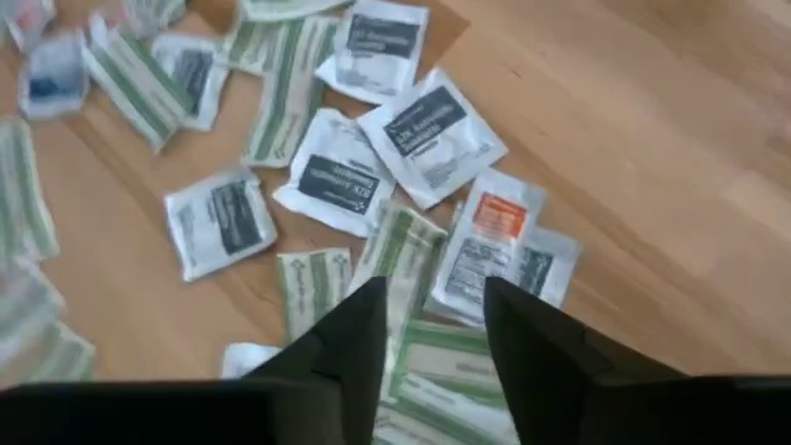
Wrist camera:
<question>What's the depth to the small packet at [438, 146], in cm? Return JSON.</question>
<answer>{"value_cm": 18.9}</answer>
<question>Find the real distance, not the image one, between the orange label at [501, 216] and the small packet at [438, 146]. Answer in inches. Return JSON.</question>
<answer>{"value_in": 1.8}</answer>
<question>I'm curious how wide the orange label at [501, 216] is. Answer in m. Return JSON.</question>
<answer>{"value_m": 0.020}</answer>
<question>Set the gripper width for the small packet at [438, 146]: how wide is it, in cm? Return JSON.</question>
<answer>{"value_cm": 4.9}</answer>
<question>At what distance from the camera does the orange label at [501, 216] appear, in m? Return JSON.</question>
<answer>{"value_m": 0.177}</answer>
